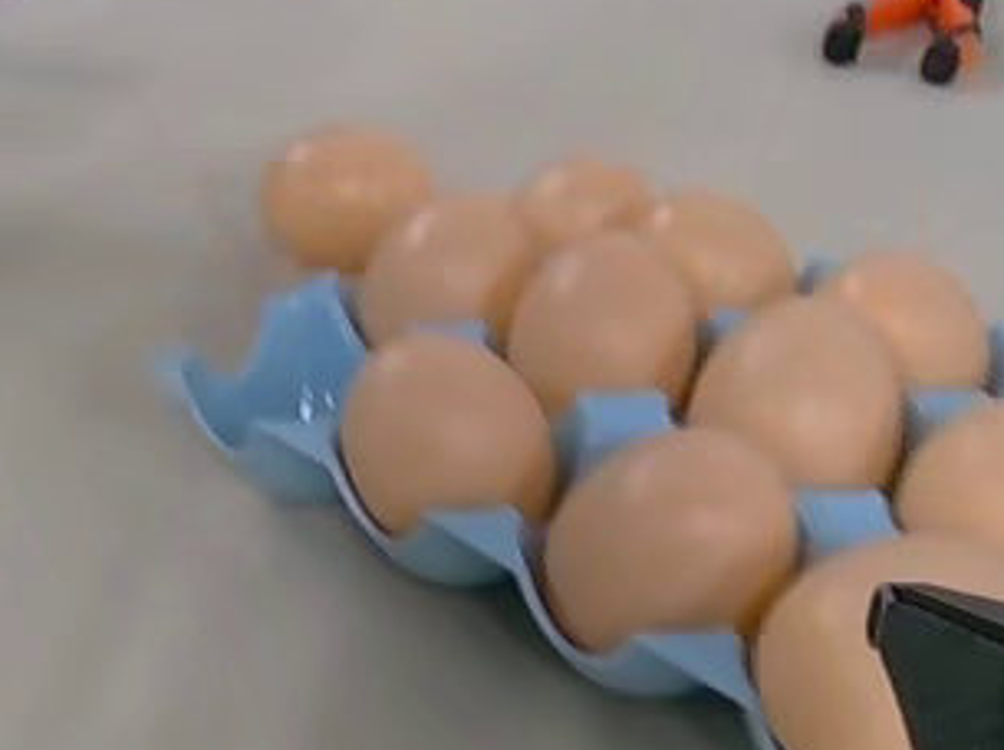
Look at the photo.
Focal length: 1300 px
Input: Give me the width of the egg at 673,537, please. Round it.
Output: 4 cm.
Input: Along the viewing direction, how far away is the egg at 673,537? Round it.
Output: 22 cm.
